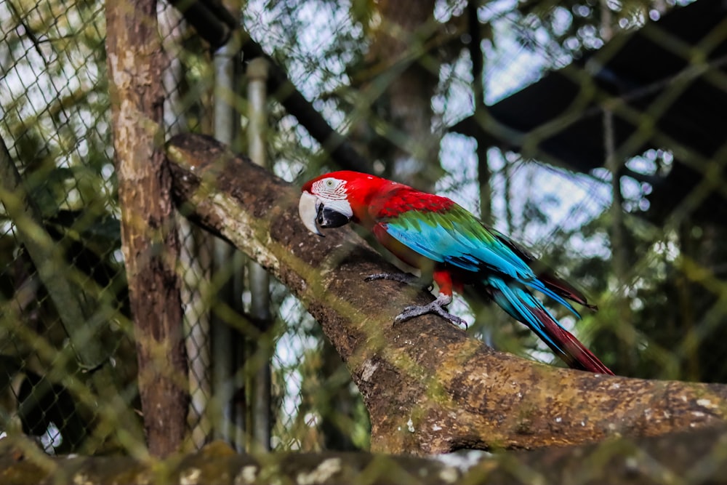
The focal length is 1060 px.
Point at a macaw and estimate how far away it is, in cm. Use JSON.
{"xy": [448, 253], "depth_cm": 195.2}
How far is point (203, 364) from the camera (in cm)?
213.7
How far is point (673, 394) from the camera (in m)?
1.413
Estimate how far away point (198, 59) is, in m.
2.260
